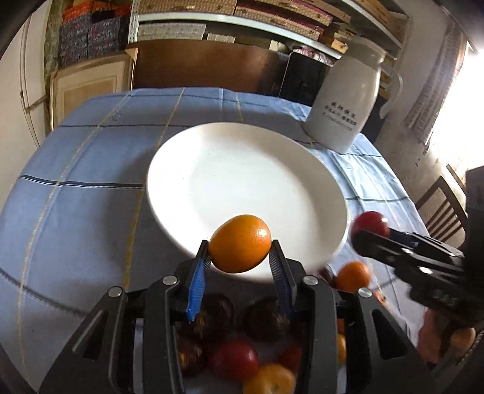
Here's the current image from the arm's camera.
the small orange fruit at [239, 245], width
Round it. Reply in plain English. The real width of the small orange fruit at [239, 245] is roughly 4 cm.
Please tell me whether the white plate at [214, 173] or the small orange fruit at [239, 245] is farther from the camera. Reply in plain English. Depth comparison of the white plate at [214, 173] and the small orange fruit at [239, 245]: the farther is the white plate.
Which is closer to the camera if you compare the white thermos jug at [343, 104] and the red fruit at [289, 355]? Reply in plain English. Checking the white thermos jug at [343, 104] against the red fruit at [289, 355], the one with less depth is the red fruit.
